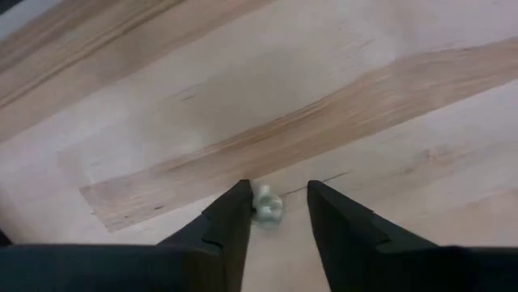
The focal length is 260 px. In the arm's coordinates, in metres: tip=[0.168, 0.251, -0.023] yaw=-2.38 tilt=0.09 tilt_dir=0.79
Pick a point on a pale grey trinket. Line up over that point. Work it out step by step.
Pale grey trinket: at (266, 205)
Going straight down, the gripper lands at: (284, 193)
Gap right in the image ~ -0.006 m
Gap up in the image ~ 0.003 m
Image right, in the arm's axes = (cos(yaw), sin(yaw)) = (cos(-2.38), sin(-2.38)) = (-0.724, -0.690)
Image up, in the arm's axes = (-sin(yaw), cos(yaw)) = (0.690, -0.724)
Move = gap right * image right + gap up * image up = -0.006 * (-0.724, -0.690) + 0.003 * (0.690, -0.724) = (0.006, 0.002) m
Goal = tip + move = (0.168, 0.251) + (0.006, 0.002) = (0.174, 0.253) m
Length of the move = sqrt(0.006**2 + 0.002**2) = 0.006 m
Lined up already (within 0.02 m)? 0.006 < 0.02, so yes
